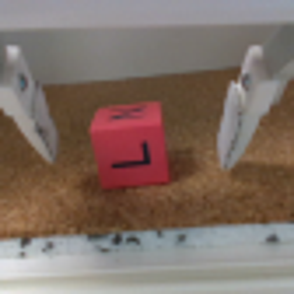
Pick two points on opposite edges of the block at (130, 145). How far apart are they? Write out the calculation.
True span: about 3.2 cm
Edges: (96, 150), (162, 141)
Span in the image = sqrt((162 - 96)^2 + (150 - 141)^2) = 67 px
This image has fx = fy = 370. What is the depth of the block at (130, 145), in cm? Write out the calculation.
Distance = focal length * true span / span in the image = 370 * 3.2 / 67 = 17.7 cm
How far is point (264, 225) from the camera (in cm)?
15.5
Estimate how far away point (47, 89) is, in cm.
41.3
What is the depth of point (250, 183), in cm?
18.0
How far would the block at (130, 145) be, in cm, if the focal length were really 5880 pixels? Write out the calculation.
Distance = focal length * true span / span in the image = 5880 * 3.2 / 67 = 280.8 cm
